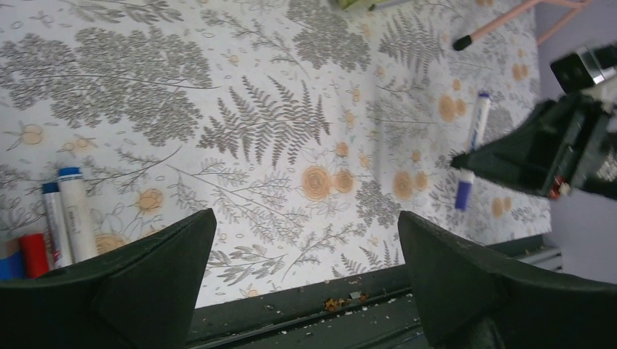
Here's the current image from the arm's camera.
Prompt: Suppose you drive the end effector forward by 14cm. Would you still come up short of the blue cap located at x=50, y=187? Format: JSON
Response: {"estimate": false}

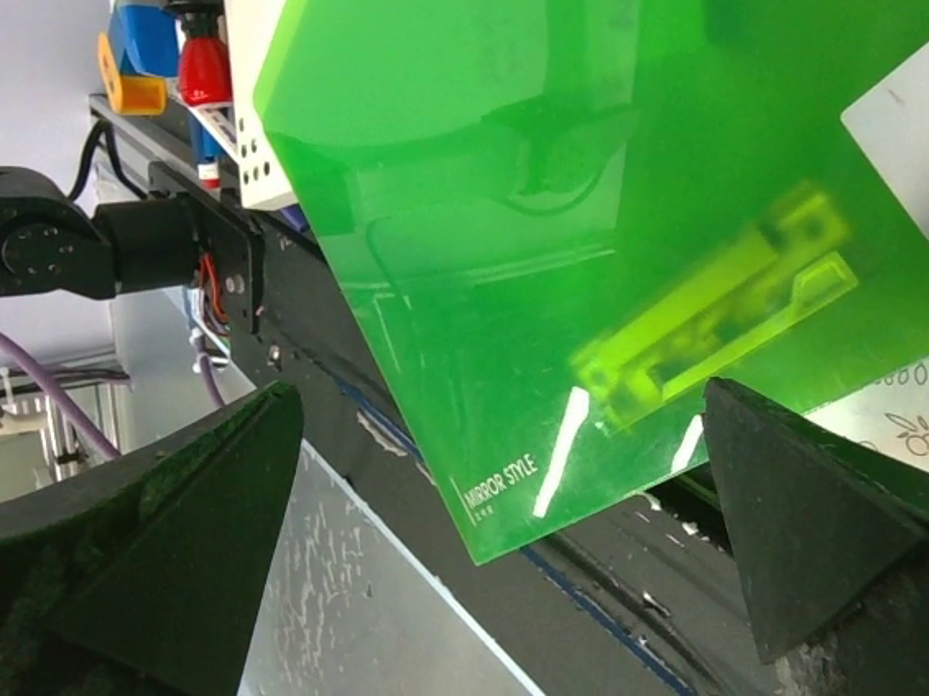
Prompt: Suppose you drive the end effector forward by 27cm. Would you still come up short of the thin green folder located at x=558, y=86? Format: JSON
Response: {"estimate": false}

